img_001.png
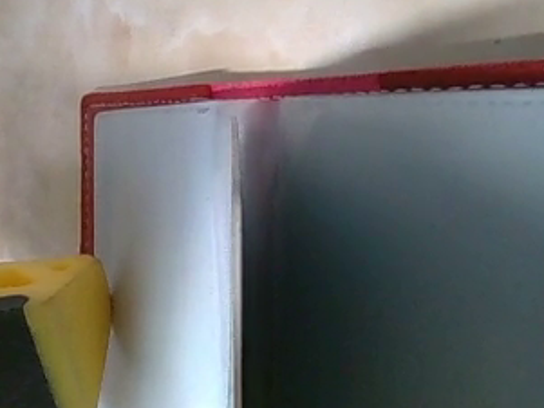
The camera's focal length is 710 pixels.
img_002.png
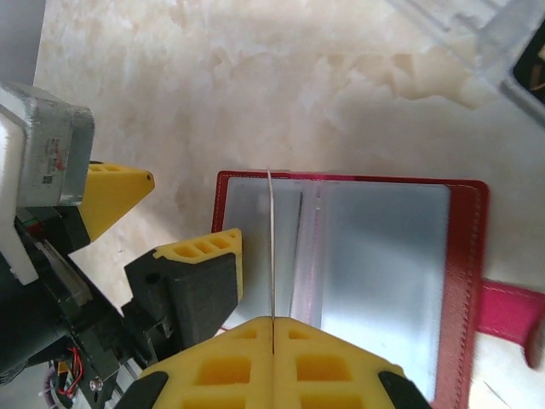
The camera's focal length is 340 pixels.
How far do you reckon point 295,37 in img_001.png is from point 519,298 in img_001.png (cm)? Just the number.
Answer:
5.8
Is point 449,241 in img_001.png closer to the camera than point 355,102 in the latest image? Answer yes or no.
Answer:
yes
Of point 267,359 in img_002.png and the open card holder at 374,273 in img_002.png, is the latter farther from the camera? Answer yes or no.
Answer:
yes
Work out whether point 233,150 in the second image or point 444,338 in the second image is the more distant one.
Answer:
point 233,150 in the second image
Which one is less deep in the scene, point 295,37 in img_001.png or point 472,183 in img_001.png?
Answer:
point 472,183 in img_001.png
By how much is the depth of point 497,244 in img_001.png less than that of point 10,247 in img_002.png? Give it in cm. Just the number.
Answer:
4.7
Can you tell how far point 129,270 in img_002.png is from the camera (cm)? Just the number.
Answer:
14.4
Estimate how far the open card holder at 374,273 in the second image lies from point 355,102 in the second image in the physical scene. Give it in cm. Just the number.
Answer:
8.7
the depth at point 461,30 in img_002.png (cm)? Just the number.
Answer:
14.2
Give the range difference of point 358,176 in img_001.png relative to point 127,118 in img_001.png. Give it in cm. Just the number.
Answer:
-5.1
